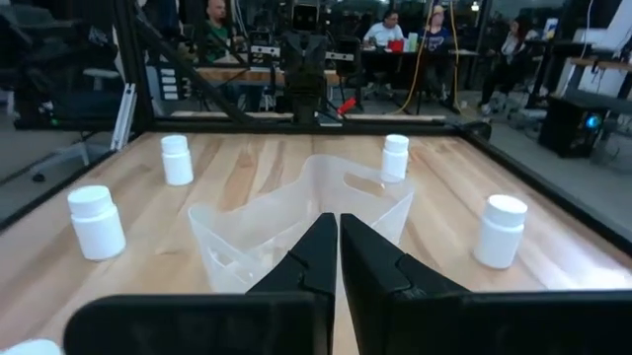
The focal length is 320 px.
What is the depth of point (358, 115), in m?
0.84
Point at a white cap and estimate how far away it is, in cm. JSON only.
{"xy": [91, 197], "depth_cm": 32.0}
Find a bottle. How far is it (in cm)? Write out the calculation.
Position in the image: (95, 220)
Edge pixels: (84, 186), (108, 257)
Span in pixels = √((108 - 84)² + (257 - 186)²) = 75 px
True span ≈ 7.9 cm
Depth = focal length · true span / span in pixels = 320 · 7.9 / 75 = 33.7 cm
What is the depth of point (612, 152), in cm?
317.2
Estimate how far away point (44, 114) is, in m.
0.72
